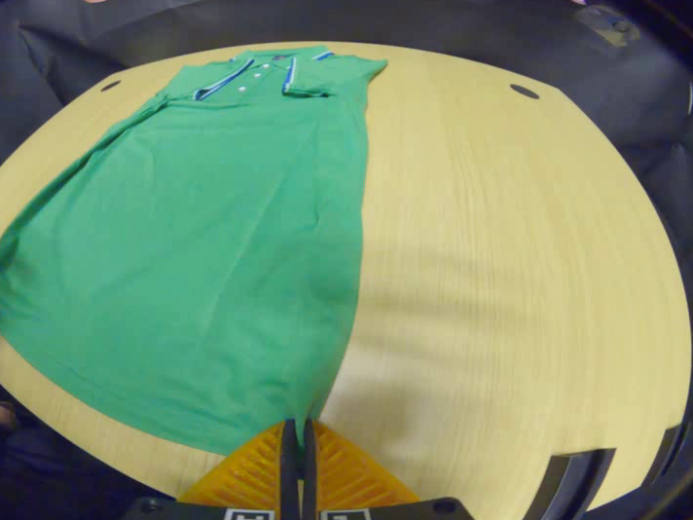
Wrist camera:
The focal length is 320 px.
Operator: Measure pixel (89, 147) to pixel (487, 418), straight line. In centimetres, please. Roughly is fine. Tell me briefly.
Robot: It's about 54 centimetres.
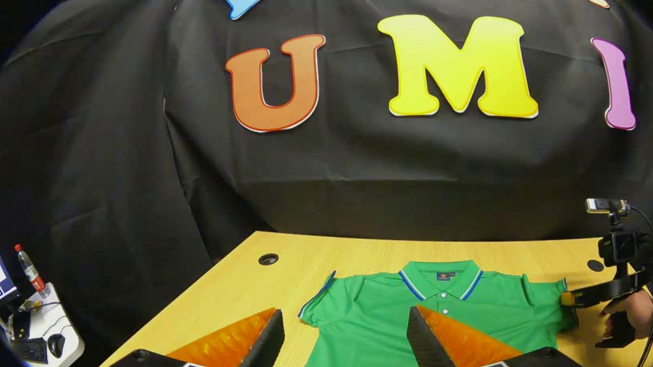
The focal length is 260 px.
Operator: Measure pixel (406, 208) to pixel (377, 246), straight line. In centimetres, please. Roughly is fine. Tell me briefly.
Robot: It's about 13 centimetres.
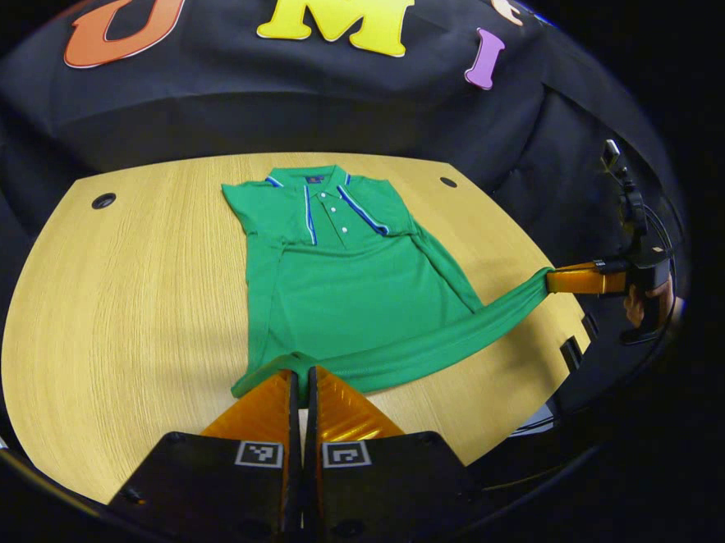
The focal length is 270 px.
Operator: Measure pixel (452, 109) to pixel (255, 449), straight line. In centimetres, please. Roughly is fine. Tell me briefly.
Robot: It's about 86 centimetres.
